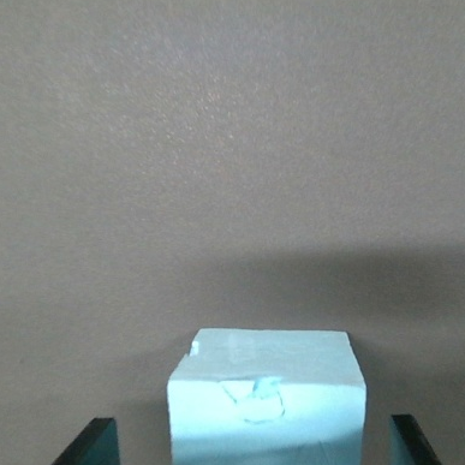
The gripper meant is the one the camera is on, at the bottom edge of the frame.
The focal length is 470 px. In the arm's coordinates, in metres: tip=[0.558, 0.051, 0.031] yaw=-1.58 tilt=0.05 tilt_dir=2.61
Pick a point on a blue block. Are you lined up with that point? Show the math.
Blue block: pixel (266, 404)
Where the gripper would land: (255, 446)
Error right in the image ≈ 0.006 m
Error up in the image ≈ 0.026 m
Image right, in the arm's axes = (cos(yaw), sin(yaw)) = (cos(-1.58), sin(-1.58)) = (-0.009, -1.000)
Image up, in the arm's axes = (-sin(yaw), cos(yaw)) = (1.000, -0.009)
Move = error right · image right + error up · image up = 0.006 · (-0.009, -1.000) + 0.026 · (1.000, -0.009) = (0.026, -0.006) m
New position = tip + move = (0.558, 0.051) + (0.026, -0.006) = (0.584, 0.045) m
Length of the move = √(0.026² + (-0.006)²) = 0.027 m
Lined up (within 0.02 m)? 0.027 ≥ 0.02, so no
